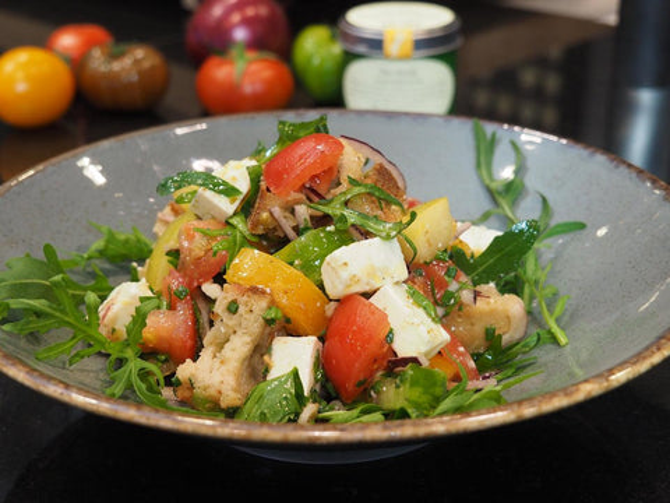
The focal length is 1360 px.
Let me know the length of the green tomato located at 318,62. Give it in meters.
=> About 0.05 metres.
What's the depth to the yellow tomato located at 282,289? Give it in meters.
=> About 0.48 metres.
Is the green leafy garnish located at 546,231 nearer to the camera than the red tomato wedge located at 355,345, or the other way round?
=> The nearer one is the red tomato wedge.
how wide the red tomato wedge located at 355,345 is? Give it in meters.
=> I'd say 0.02 metres.
what depth is the red onion slice located at 377,159 at
Give it in meters.
=> Somewhere near 0.53 metres.
Please estimate the real-world length of the yellow tomato located at 282,289, taking its longest visible dimension. Give it in meters.
=> Somewhere around 0.04 metres.
